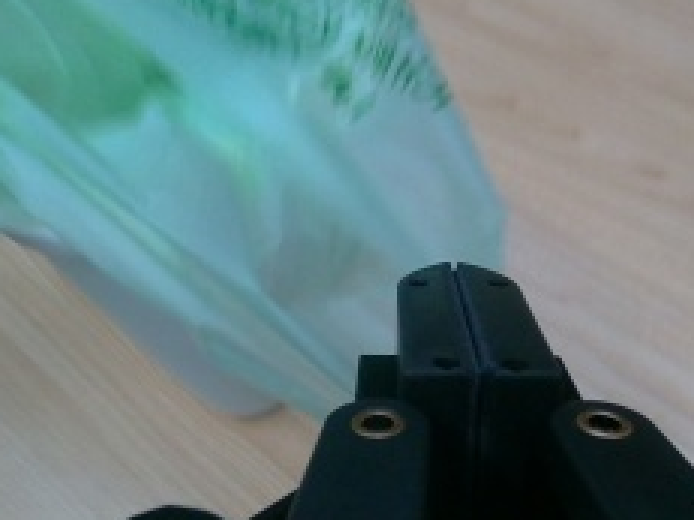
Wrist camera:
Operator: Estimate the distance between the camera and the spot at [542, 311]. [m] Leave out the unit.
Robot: 0.297
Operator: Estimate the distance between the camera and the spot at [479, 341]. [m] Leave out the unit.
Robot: 0.086
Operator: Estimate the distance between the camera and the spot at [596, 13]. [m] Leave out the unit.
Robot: 0.405
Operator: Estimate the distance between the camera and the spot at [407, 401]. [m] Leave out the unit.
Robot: 0.079
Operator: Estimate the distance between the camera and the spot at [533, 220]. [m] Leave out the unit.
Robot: 0.326
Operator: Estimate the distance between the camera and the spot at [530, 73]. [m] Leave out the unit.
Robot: 0.383
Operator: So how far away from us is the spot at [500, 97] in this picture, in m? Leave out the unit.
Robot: 0.375
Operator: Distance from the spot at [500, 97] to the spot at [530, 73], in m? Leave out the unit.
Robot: 0.026
